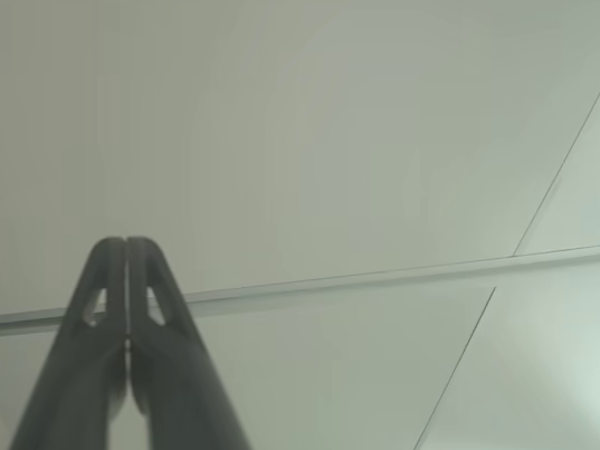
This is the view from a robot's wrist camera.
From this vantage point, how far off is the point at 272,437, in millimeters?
1257
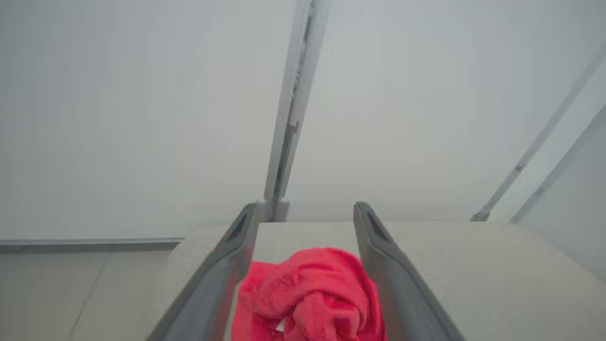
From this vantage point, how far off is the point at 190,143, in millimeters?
589
